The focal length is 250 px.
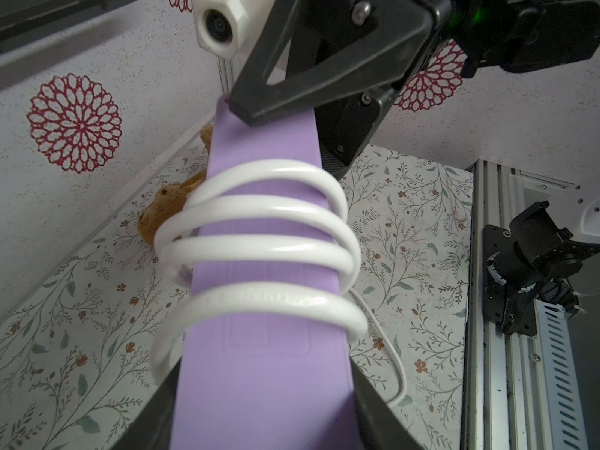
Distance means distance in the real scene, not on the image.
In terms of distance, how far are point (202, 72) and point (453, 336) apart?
78.3 cm

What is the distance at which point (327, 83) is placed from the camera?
93mm

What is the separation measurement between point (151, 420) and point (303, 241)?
58 mm

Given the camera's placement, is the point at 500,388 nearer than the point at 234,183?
No

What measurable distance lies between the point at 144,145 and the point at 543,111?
877 mm

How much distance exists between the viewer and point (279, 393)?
0.068m

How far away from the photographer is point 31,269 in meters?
0.400

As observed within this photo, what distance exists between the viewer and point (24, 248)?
0.381 m

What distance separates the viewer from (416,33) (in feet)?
0.328

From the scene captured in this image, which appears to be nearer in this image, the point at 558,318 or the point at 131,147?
the point at 558,318

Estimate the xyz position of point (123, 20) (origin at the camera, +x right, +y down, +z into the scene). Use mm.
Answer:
(-327, -355, 425)

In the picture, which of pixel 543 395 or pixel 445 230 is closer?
pixel 543 395

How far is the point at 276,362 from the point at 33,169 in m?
0.533

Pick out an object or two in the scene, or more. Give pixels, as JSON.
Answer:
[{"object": "white cord", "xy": [260, 249]}, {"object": "brown plush", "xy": [166, 210]}]

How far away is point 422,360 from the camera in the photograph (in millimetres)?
407

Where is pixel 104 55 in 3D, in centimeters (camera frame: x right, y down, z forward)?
(-35.4, -28.8, 41.4)

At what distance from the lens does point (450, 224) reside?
55.9 centimetres

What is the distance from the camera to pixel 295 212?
0.078 meters
